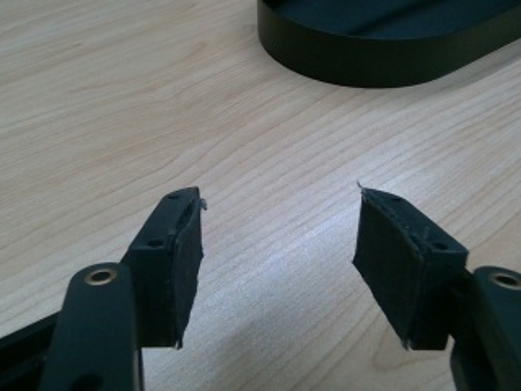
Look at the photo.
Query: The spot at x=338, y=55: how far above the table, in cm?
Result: Its height is 1.9 centimetres.
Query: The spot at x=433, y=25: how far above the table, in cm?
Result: It's 0.0 centimetres up.
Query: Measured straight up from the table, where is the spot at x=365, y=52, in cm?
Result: Its height is 2.2 centimetres.
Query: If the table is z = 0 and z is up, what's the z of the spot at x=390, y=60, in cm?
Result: Its height is 1.7 centimetres.
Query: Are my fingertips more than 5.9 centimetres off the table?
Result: No.
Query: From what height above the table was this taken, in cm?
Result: It's 13.1 centimetres up.
